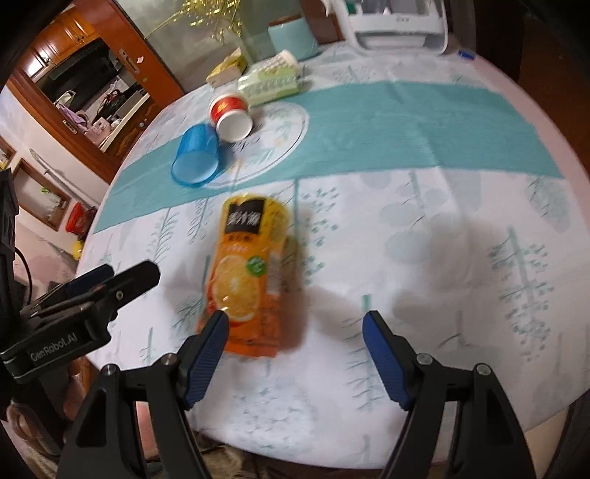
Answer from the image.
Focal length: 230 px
camera range to the surface at (x=247, y=103): 30.8 cm
camera range to the surface at (x=253, y=392): 16.7 cm
camera range to the surface at (x=482, y=231): 15.6 cm
camera range to the surface at (x=438, y=351): 13.5 cm
camera range to the surface at (x=114, y=262): 31.6 cm
camera range to the surface at (x=384, y=259): 18.0 cm
camera range to the surface at (x=465, y=122): 20.5 cm
straight-line distance the surface at (x=247, y=103) to the surface at (x=482, y=231): 37.4 cm
